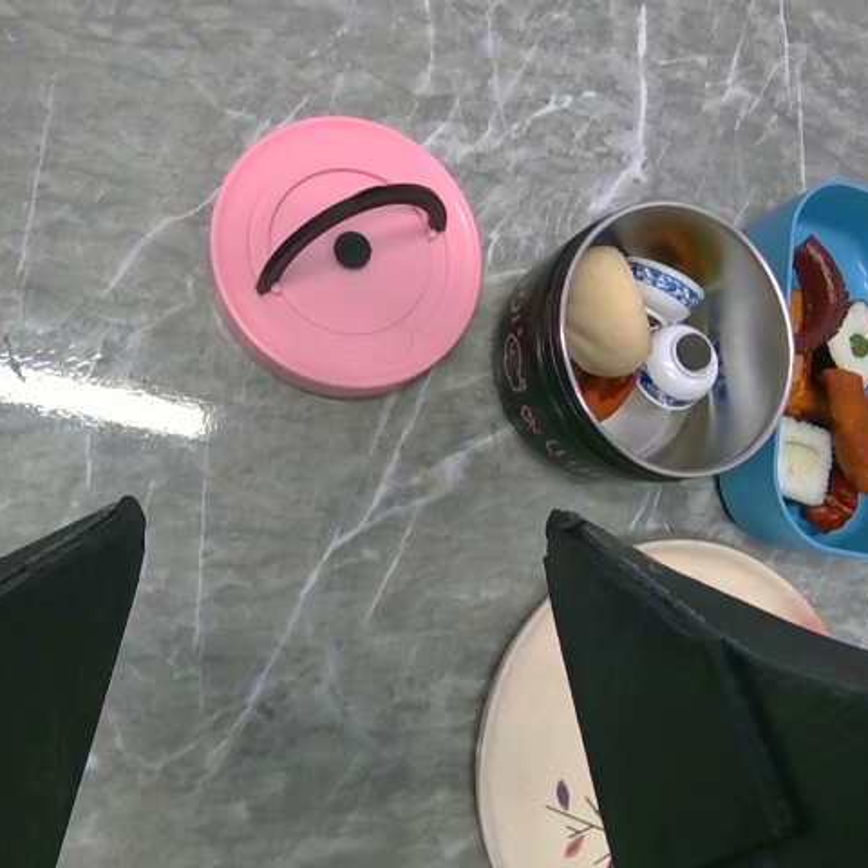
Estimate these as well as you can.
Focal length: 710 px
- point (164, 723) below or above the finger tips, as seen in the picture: below
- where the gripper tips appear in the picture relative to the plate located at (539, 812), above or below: above
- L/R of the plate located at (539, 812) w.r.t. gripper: right
